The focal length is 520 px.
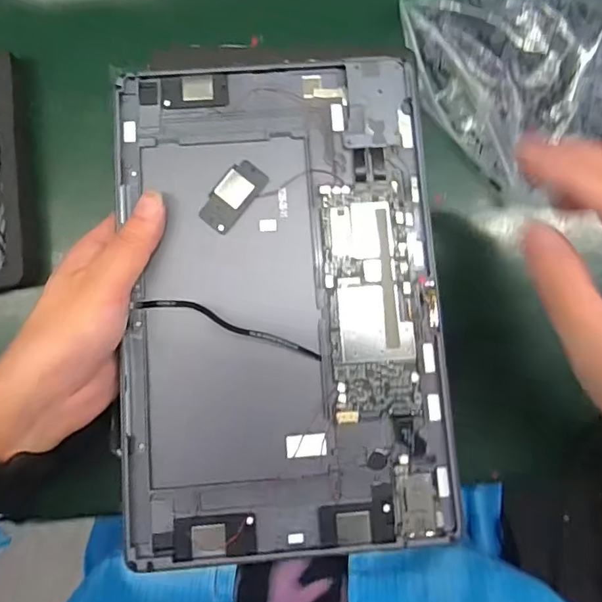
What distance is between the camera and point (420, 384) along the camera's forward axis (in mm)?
286

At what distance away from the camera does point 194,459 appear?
284 mm

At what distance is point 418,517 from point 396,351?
0.082 meters

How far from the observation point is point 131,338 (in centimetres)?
27.3

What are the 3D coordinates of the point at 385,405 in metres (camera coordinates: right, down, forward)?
(0.044, 0.052, 0.284)

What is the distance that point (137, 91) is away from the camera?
10.79 inches

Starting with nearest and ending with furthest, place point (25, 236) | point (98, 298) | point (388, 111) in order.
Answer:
1. point (98, 298)
2. point (388, 111)
3. point (25, 236)

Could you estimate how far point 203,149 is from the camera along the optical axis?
278mm

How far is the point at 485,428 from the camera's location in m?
0.363

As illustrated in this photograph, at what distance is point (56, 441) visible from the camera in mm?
267

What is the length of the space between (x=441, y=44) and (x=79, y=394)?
30.3 centimetres

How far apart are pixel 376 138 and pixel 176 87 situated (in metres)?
0.114

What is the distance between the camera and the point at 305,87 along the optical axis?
281 mm

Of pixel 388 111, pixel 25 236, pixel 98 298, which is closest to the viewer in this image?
pixel 98 298

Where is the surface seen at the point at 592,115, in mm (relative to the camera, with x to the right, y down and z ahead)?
(186, -119, 325)

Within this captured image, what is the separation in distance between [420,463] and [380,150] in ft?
0.544

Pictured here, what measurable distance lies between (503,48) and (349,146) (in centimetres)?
14.0

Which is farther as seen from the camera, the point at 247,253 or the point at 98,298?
the point at 247,253

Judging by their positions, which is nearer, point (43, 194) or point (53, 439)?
point (53, 439)

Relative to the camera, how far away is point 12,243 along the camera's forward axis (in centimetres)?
31.5

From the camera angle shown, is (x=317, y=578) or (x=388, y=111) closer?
(x=388, y=111)

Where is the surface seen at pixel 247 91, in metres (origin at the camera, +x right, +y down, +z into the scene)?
(-0.030, -0.117, 0.278)

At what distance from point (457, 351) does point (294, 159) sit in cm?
18.3
